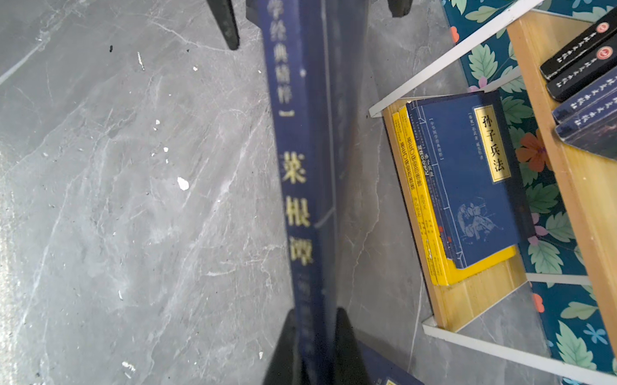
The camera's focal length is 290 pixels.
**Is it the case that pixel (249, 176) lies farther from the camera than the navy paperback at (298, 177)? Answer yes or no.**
yes

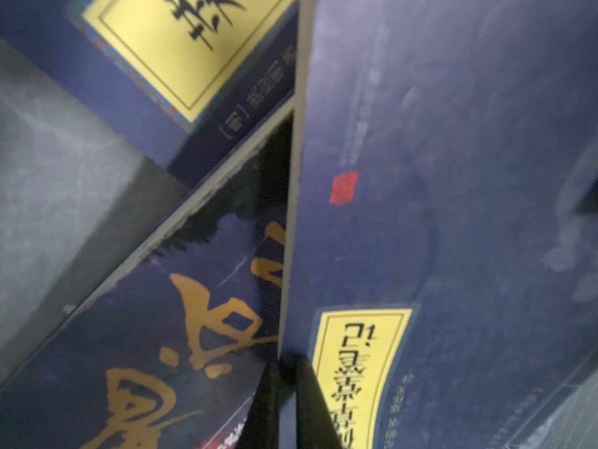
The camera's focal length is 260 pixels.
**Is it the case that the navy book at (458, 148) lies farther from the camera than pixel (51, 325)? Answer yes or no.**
no

